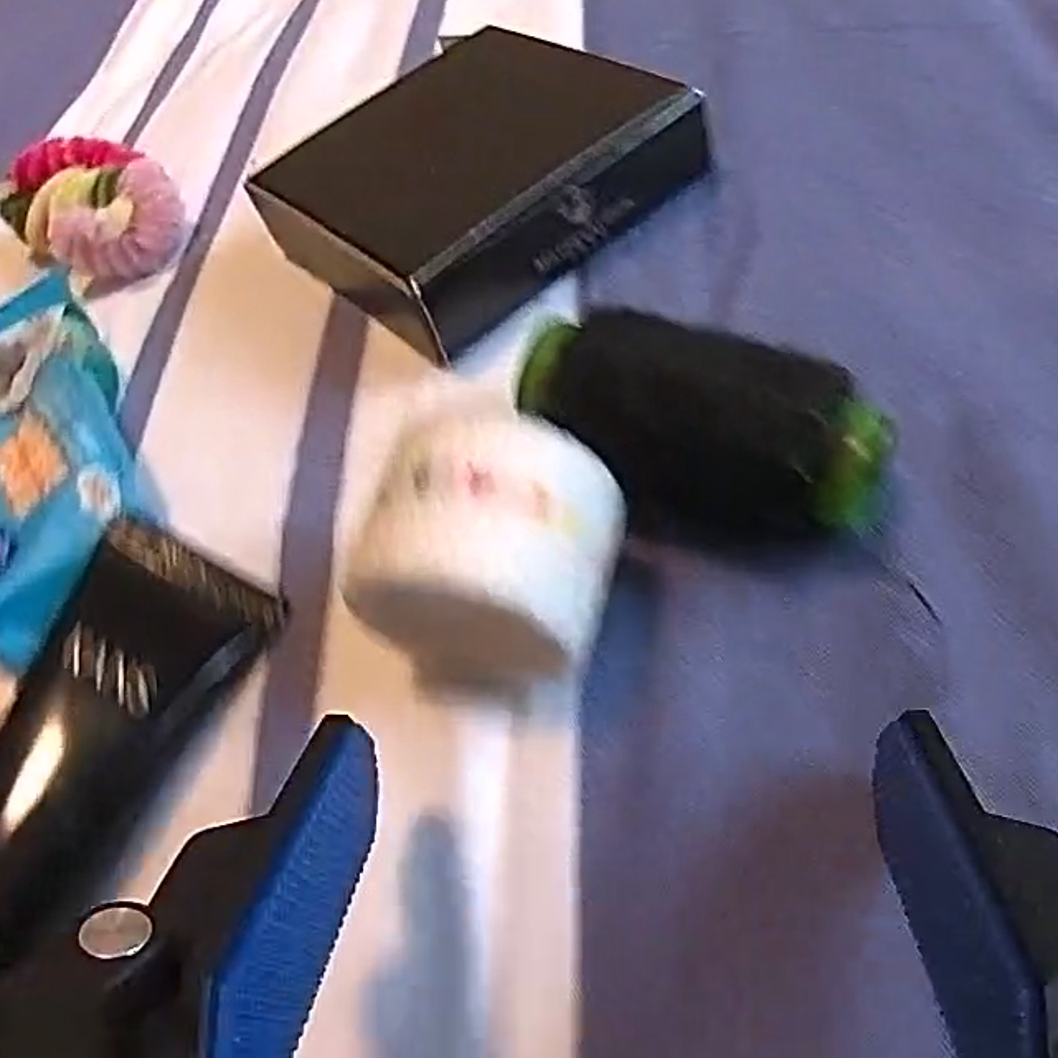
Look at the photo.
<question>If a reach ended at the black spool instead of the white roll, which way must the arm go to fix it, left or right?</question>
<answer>left</answer>
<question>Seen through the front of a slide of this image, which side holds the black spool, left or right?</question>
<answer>right</answer>
